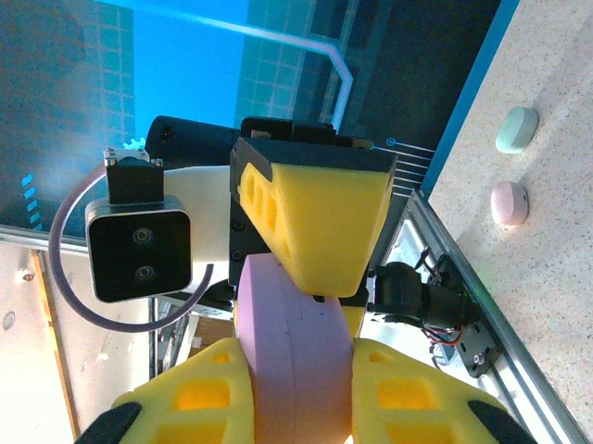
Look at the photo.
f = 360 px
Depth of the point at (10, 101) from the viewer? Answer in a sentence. The distance from the camera to the point at (10, 101) comes out to 26.8 in.
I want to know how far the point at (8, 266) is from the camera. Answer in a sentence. Relative to the camera, the point at (8, 266) sits at a depth of 117.3 in.
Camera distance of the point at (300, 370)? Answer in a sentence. The point at (300, 370) sits 3.0 in from the camera.
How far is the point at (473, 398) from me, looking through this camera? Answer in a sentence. The estimated depth of the point at (473, 398) from the camera is 2.5 in.
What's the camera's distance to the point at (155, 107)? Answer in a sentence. The estimated depth of the point at (155, 107) from the camera is 27.3 in.
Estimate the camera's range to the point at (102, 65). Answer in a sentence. The point at (102, 65) has a depth from the camera of 25.7 in.
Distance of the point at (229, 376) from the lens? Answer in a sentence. The distance from the camera to the point at (229, 376) comes out to 2.8 in.
